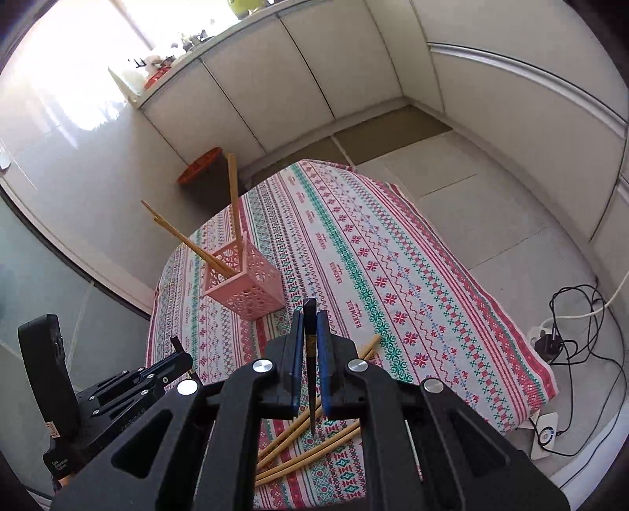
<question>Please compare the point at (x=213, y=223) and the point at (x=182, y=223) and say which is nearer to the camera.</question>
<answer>The point at (x=213, y=223)</answer>
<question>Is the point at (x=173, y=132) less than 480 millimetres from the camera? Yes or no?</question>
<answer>No</answer>
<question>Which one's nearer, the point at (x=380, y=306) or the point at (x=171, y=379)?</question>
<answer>The point at (x=171, y=379)</answer>
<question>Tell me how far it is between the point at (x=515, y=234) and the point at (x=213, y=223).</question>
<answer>Approx. 806 millimetres</answer>
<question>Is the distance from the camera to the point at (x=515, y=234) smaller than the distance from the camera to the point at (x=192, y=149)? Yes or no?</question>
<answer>Yes</answer>
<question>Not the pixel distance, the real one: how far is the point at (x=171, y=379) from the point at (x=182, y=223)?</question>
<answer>Approx. 941 millimetres</answer>
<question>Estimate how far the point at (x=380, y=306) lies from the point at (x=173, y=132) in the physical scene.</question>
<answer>Approx. 1259 millimetres</answer>
